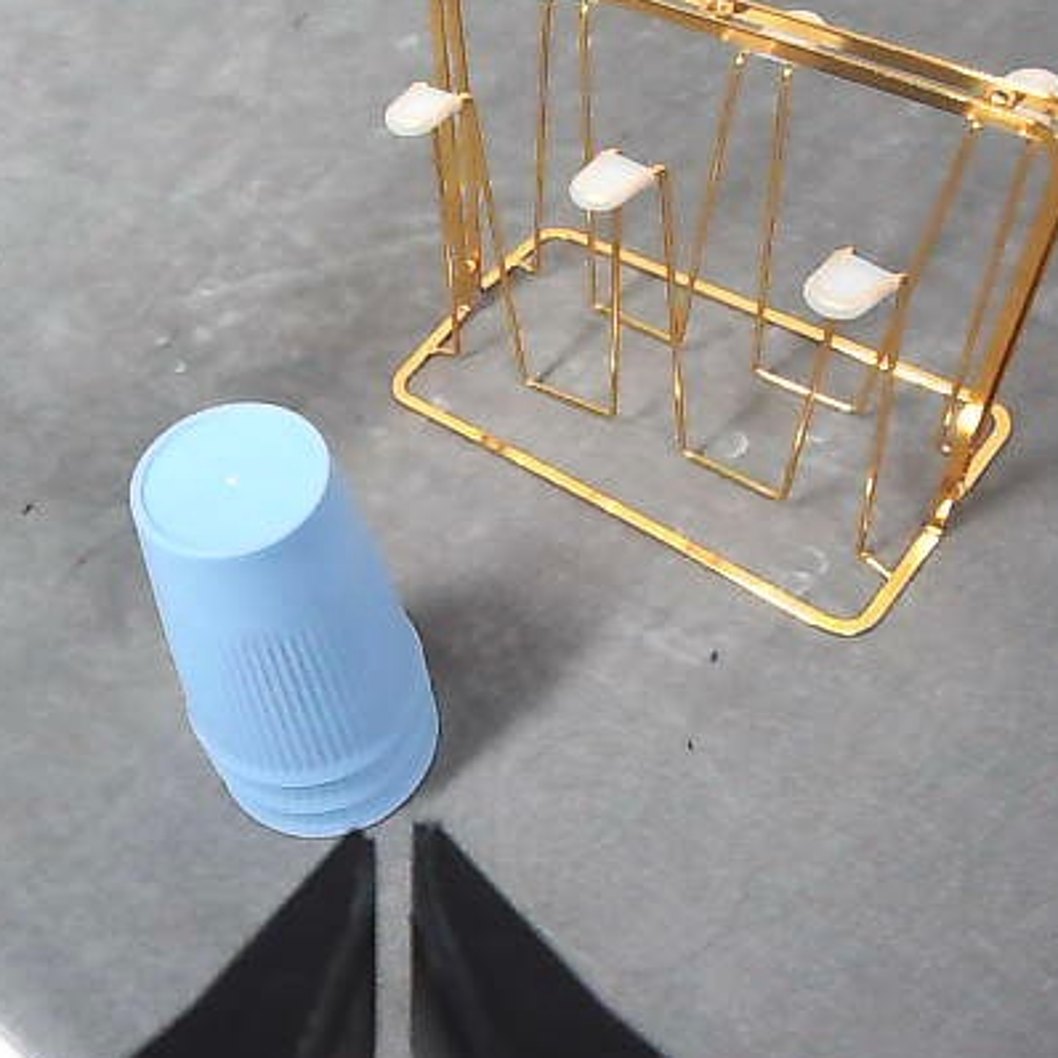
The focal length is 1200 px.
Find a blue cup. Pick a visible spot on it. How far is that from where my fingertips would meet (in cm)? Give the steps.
Where the fingertips would meet: at (397, 868), depth ≈ 12.3 cm
Blue cup: at (299, 657), depth ≈ 34.5 cm
Ahead = object depth - fingertip depth = 34.5 - 12.3 = 22.2 cm
Right of the fingertips ≈ -2.7 cm
Down from the fingertips ≈ -0.7 cm
Distance = √(ahead² + right² + down²) = √(22.2² + (-2.7)² + (-0.7)²) = 22.4 cm
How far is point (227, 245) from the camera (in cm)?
61.5
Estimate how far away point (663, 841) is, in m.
0.40
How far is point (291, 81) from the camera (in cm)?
68.8
